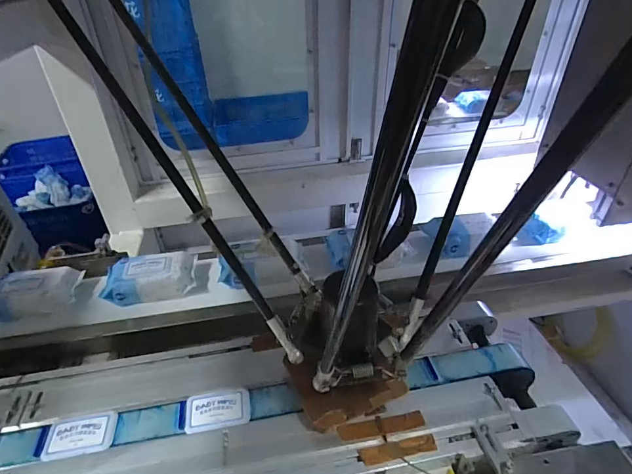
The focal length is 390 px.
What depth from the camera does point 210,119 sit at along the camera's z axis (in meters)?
2.39

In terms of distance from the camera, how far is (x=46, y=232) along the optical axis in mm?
1636

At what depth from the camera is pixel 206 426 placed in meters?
0.57

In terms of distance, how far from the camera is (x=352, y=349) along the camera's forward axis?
516 millimetres

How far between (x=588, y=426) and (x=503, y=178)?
0.76 meters

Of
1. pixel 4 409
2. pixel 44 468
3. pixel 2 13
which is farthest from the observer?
pixel 2 13

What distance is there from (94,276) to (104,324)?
117 millimetres

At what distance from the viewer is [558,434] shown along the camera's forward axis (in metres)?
0.58

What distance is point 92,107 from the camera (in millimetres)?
921

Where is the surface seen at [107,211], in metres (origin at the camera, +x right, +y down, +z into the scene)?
(-0.566, -0.069, 1.049)

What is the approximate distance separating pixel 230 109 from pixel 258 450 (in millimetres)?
2227

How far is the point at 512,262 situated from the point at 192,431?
2.461 feet

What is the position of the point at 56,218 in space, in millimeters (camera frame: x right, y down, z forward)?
(-1166, -82, 1729)

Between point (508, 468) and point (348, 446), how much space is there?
206 millimetres

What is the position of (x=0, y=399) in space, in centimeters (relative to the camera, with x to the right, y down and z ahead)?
(-49.0, 25.2, 59.4)

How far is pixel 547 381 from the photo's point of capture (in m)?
1.18

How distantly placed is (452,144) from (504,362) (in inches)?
26.37

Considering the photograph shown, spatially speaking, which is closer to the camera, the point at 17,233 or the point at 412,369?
the point at 412,369

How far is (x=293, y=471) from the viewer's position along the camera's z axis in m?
0.53

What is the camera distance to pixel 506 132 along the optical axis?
126.4cm

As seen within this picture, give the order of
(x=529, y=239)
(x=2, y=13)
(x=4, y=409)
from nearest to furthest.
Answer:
(x=4, y=409)
(x=2, y=13)
(x=529, y=239)

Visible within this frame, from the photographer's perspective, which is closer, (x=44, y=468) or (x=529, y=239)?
(x=44, y=468)

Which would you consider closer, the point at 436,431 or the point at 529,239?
the point at 436,431
